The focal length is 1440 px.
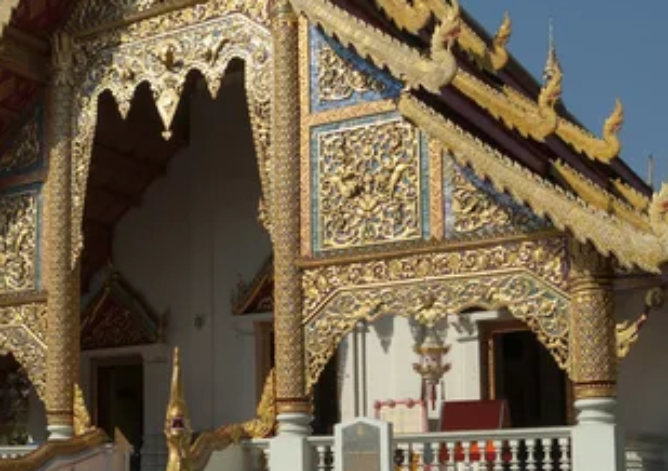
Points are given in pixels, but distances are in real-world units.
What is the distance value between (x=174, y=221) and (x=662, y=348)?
20.9ft

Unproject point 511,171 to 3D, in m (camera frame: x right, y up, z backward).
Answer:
(1.38, 0.50, -11.27)

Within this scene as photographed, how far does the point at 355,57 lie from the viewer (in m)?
12.5

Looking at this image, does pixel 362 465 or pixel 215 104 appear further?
pixel 215 104

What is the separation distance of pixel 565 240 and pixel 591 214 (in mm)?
470

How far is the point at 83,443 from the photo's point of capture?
13909 mm

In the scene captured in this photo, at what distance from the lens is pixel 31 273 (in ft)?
47.8

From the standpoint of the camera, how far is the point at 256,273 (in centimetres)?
1618

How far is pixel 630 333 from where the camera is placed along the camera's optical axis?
36.3 feet

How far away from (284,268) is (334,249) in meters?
0.50

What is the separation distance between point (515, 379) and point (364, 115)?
158 inches

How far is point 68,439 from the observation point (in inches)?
544

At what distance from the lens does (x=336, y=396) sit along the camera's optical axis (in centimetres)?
1593

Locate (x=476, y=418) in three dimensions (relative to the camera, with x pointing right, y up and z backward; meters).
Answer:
(1.30, -1.66, -13.31)

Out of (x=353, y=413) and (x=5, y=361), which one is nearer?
(x=353, y=413)

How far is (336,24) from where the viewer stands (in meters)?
12.4

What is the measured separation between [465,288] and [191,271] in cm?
573

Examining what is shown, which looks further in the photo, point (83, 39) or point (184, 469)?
point (83, 39)

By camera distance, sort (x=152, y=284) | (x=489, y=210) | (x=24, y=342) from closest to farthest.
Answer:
(x=489, y=210)
(x=24, y=342)
(x=152, y=284)

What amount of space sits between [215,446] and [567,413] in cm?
383

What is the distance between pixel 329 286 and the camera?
12.5 meters

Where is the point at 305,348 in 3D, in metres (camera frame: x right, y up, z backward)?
(-0.24, -0.98, -12.57)

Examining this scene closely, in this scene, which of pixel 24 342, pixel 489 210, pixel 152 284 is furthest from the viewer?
pixel 152 284
